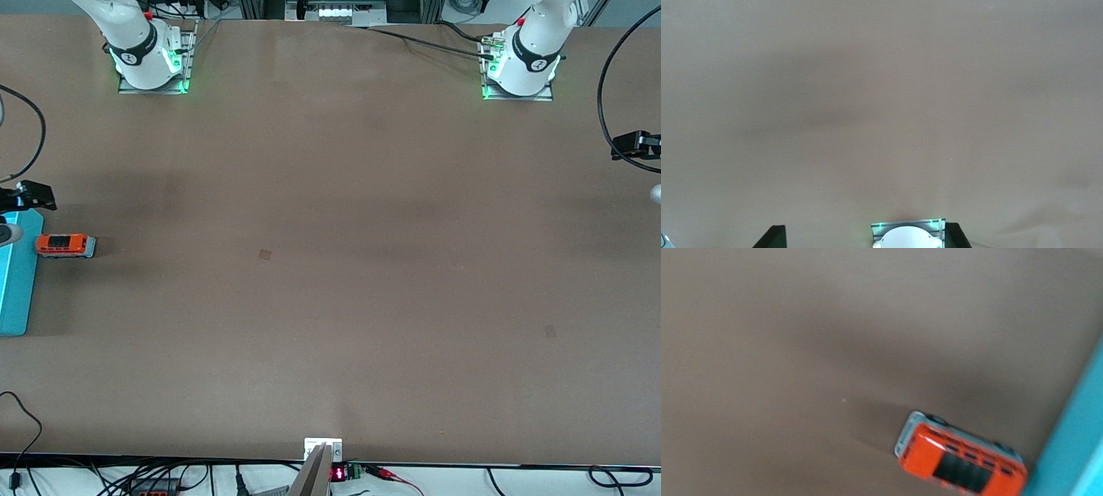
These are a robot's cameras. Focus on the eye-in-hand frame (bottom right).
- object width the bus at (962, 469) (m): 0.051
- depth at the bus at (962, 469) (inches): 15.0
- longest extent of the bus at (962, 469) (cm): 12.3
